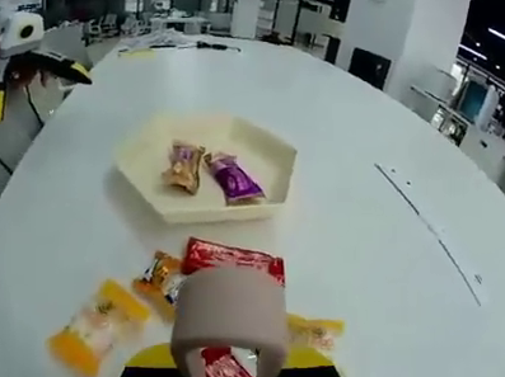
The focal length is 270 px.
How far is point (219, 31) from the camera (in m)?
5.296
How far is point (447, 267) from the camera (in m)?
0.266
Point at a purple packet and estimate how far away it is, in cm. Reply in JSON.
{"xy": [239, 188], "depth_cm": 28.1}
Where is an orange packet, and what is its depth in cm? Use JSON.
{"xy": [112, 317], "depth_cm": 17.0}
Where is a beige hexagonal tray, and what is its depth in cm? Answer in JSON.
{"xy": [265, 154], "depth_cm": 35.1}
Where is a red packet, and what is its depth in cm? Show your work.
Position in the image: (202, 254)
Endpoints: (186, 255), (283, 266)
Span in pixels = √((283 - 186)² + (266 - 255)²) = 98 px
Real span ≈ 8.4 cm
Depth = focal length · real span / span in pixels = 270 · 8.4 / 98 = 23.1 cm
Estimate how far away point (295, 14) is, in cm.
483.2
